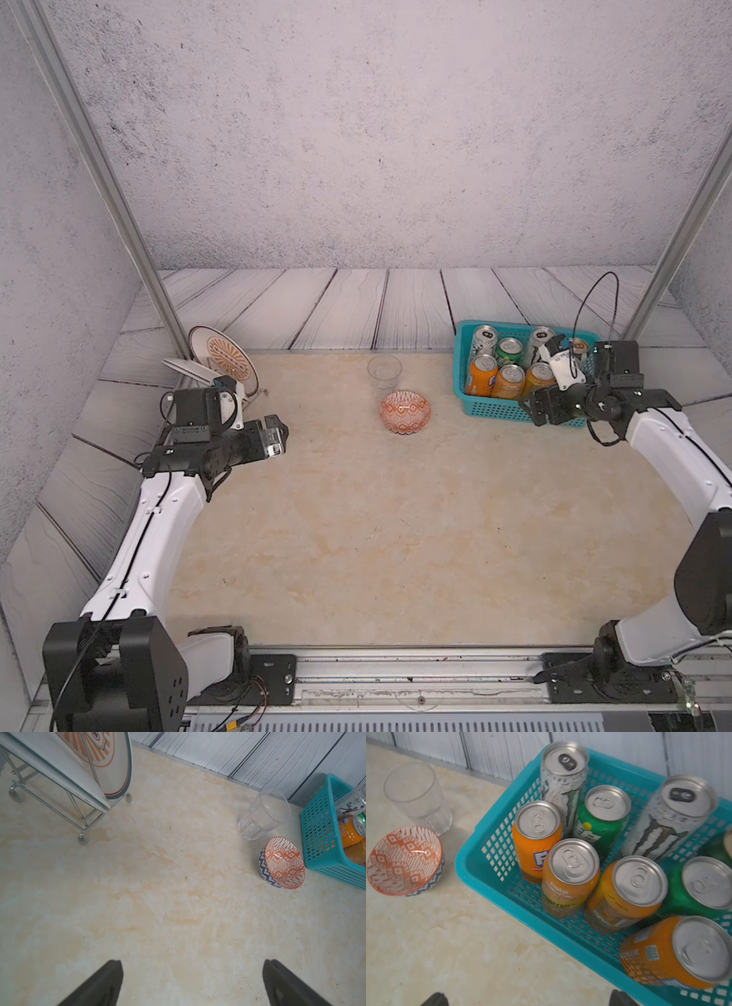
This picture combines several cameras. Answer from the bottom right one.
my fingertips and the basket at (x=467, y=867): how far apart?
17.4cm
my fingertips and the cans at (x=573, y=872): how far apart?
13.9cm
